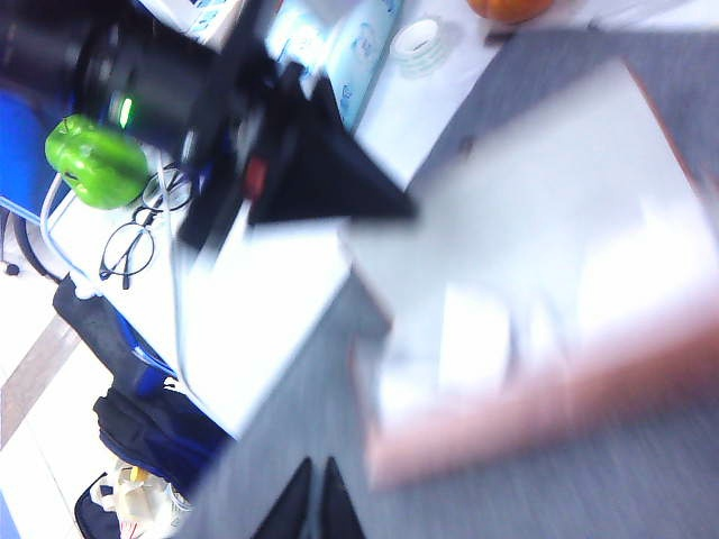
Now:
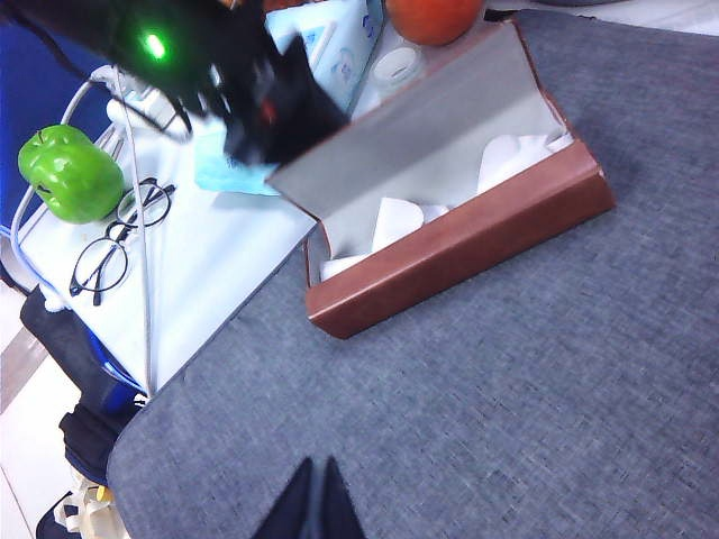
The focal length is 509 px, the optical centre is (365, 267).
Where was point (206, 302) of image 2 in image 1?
[232, 284]
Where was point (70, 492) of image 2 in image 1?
[105, 473]
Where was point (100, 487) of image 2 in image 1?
[134, 468]
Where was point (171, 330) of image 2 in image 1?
[198, 312]
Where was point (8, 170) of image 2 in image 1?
[35, 158]
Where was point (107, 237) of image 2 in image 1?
[133, 222]
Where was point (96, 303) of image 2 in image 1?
[125, 287]
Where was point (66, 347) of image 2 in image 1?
[98, 333]
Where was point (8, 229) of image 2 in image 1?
[38, 217]
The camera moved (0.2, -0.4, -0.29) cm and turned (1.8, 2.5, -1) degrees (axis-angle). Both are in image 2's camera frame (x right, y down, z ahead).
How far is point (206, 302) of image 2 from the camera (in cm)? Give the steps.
Same point in image 1: (232, 284)
Lens distortion: small
Corrected for the turn = (232, 284) rotated by (-1.8, -2.5, 1) degrees = (207, 298)
Shift in y = 298 - 302 = -4 px, too small to triangulate
Depth by eye ~ 40.3 cm
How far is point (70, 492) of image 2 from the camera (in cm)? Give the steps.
Same point in image 1: (105, 473)
Lens distortion: small
Corrected for the turn = (105, 473) rotated by (-1.8, -2.5, 1) degrees = (69, 492)
Shift in x = 69 - 70 = -1 px, too small to triangulate
Depth by eye ~ 113.0 cm
